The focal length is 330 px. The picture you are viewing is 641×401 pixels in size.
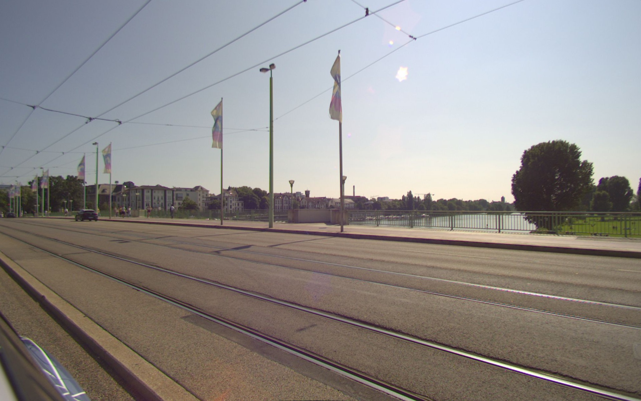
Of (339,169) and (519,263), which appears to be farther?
(339,169)

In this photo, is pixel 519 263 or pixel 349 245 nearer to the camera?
pixel 519 263

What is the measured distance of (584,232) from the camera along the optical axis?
15.1 m

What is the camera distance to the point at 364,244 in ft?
44.8

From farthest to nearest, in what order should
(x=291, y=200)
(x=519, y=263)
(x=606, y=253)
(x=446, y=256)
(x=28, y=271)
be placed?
(x=291, y=200), (x=606, y=253), (x=446, y=256), (x=519, y=263), (x=28, y=271)

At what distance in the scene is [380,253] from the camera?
412 inches

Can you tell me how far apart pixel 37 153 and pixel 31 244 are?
12841mm

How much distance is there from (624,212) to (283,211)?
69.6 feet

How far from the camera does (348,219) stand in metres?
23.7

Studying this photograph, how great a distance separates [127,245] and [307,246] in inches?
262

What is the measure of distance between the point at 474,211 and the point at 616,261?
908 centimetres

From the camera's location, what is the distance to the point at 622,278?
6.85 m

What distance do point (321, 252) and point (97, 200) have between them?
49845mm

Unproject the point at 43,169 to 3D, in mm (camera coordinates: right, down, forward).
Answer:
(-60453, -6360, 74148)

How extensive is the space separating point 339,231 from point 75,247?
12.1 metres

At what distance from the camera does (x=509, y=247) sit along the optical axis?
12.4 metres

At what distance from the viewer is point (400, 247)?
12570mm

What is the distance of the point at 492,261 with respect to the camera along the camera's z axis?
8.96 meters

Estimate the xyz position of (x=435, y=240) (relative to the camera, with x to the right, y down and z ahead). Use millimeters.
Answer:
(5149, 1700, 14288)

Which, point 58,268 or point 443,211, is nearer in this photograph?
point 58,268

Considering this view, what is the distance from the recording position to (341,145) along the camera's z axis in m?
18.5

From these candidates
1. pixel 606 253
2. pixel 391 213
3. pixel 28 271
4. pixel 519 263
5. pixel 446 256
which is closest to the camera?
pixel 28 271

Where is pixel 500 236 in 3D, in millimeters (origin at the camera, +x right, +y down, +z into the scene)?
(8313, 1603, 14969)
